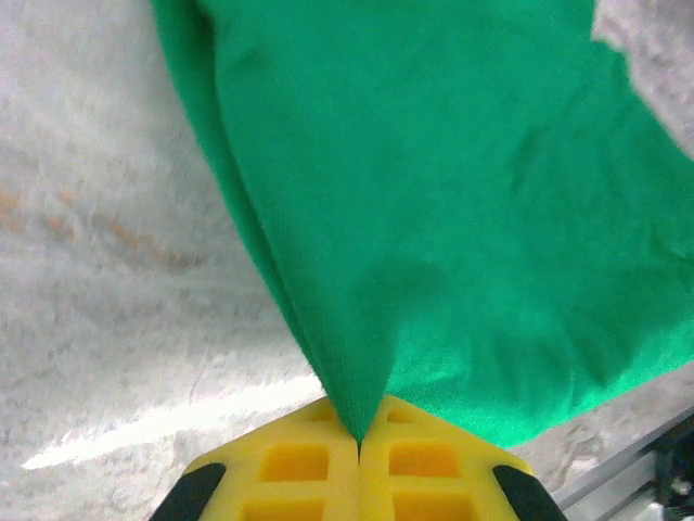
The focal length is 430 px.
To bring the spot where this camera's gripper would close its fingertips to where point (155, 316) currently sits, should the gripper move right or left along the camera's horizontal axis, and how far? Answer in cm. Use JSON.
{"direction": "left", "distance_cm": 6.6}

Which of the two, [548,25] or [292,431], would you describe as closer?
[292,431]

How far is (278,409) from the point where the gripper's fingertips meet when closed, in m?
0.079

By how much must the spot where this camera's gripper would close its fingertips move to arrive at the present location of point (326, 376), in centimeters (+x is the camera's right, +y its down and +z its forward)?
(-0.6, -1.2, -0.9)

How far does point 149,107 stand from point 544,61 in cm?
20.8

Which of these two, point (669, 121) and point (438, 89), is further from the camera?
point (669, 121)

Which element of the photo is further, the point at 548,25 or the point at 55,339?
the point at 548,25

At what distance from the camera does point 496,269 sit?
8.56 inches

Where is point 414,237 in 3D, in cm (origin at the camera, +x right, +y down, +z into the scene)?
(2.8, -1.1, 19.2)

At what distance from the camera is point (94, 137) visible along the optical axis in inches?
5.03

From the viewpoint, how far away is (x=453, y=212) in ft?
0.671

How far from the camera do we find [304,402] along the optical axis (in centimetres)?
16.9

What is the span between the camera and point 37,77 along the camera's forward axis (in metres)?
0.120

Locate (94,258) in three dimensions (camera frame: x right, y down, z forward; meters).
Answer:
(-0.079, -0.001, 0.129)

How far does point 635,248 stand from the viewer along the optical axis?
0.902ft

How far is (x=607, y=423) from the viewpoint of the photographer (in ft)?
0.915

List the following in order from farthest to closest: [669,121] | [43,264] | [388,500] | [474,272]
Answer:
1. [669,121]
2. [474,272]
3. [43,264]
4. [388,500]

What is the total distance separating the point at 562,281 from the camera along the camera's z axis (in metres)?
0.241

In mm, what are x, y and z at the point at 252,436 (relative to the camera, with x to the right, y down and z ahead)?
(-17, 30, 71)

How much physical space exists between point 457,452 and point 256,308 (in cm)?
10.4

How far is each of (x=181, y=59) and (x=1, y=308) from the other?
9.2 centimetres

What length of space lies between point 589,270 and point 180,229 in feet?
0.751

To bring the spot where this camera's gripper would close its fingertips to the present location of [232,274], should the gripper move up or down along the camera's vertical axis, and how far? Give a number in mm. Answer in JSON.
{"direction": "up", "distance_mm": 30}

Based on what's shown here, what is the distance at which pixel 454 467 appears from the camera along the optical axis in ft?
0.215

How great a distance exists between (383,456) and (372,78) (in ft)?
0.509

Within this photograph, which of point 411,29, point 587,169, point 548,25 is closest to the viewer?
point 411,29

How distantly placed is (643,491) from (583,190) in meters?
0.237
